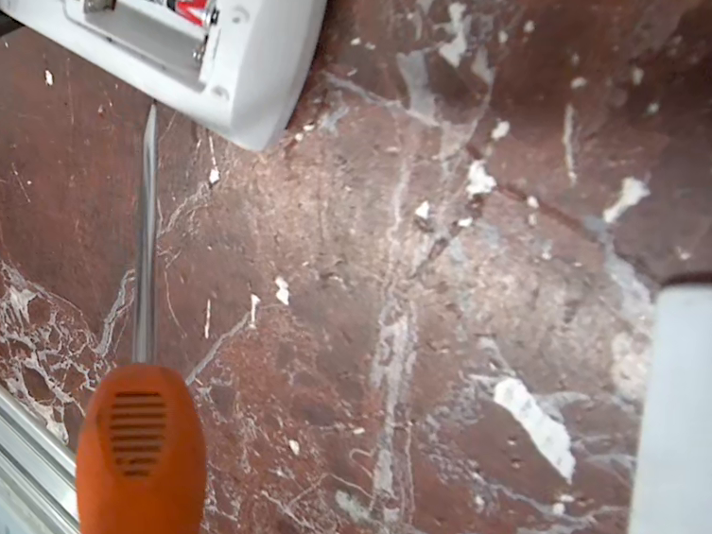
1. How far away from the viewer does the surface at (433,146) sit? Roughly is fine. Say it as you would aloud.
Seventeen centimetres.
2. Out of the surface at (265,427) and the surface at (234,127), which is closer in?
The surface at (234,127).
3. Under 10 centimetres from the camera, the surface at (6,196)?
No.
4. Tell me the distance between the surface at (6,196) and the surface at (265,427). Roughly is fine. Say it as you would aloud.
Fifteen centimetres.
